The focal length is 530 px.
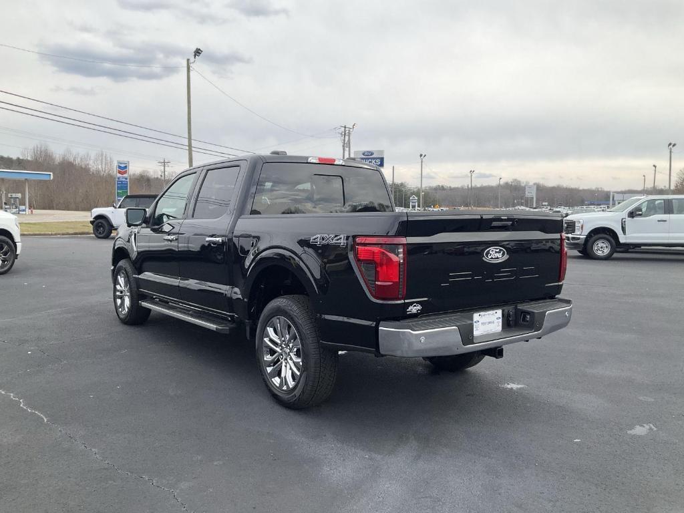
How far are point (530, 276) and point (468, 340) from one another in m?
0.94

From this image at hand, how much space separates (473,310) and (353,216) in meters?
1.12

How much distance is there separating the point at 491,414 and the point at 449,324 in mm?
1043

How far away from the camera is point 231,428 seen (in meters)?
3.82

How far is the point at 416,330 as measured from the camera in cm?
341

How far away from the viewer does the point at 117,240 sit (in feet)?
23.4

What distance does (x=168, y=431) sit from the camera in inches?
148

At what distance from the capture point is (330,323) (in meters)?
3.72

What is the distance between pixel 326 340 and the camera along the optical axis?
3.76m

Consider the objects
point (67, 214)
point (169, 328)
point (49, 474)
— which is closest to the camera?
point (49, 474)

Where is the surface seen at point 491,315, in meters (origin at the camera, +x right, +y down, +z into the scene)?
(1.09, 0.43, 3.90)

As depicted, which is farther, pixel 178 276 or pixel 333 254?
pixel 178 276

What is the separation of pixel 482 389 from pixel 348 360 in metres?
1.47

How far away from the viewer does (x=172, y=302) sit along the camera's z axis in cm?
596

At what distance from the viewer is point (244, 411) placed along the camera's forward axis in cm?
413

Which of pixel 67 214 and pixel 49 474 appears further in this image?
pixel 67 214

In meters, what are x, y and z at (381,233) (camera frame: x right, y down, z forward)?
(0.26, -0.15, 3.44)

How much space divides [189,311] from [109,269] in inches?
331

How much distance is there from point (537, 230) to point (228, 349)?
3514mm

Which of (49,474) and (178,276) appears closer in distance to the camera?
(49,474)

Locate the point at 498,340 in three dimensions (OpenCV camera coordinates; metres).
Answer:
(1.13, 0.60, 3.84)

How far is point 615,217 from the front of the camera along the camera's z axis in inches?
614

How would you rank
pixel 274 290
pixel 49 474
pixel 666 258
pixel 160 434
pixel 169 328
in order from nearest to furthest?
pixel 49 474, pixel 160 434, pixel 274 290, pixel 169 328, pixel 666 258
